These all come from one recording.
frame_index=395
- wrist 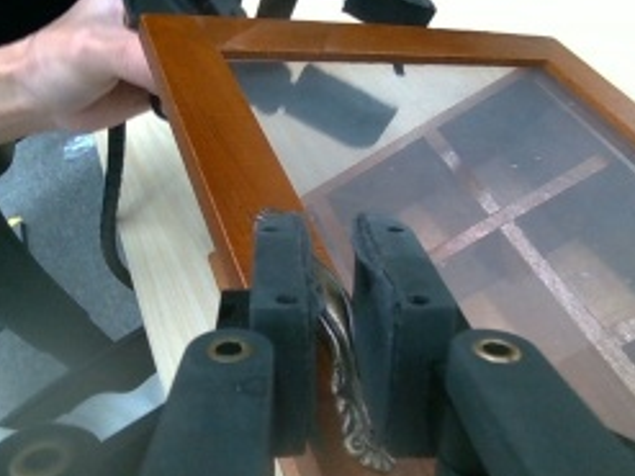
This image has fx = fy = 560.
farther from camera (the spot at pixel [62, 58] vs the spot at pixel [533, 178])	the spot at pixel [62, 58]
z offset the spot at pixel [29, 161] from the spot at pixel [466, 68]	158.0 centimeters
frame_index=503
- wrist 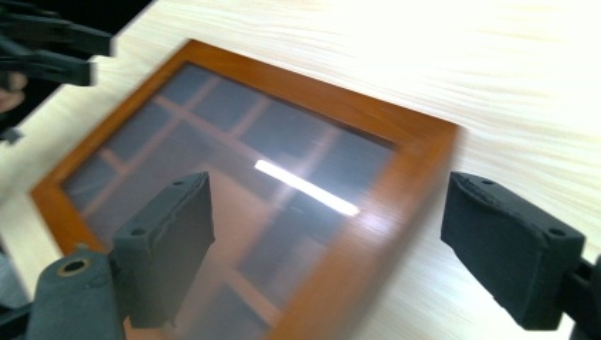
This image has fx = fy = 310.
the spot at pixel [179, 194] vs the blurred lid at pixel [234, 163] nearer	the spot at pixel [179, 194]
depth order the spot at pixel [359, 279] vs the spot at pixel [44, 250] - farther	the spot at pixel [44, 250]
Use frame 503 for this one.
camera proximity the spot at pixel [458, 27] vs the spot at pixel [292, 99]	the spot at pixel [292, 99]
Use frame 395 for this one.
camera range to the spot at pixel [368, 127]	19.8 centimeters
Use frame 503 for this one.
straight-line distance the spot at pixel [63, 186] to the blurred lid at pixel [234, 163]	16.6 centimeters
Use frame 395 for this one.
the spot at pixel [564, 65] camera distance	26.8 centimeters
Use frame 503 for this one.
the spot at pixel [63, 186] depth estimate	27.0 centimeters
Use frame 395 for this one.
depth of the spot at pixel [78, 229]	156.5 centimeters
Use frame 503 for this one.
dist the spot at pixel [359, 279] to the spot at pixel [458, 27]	24.4 centimeters
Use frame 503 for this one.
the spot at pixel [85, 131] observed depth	37.6 centimeters
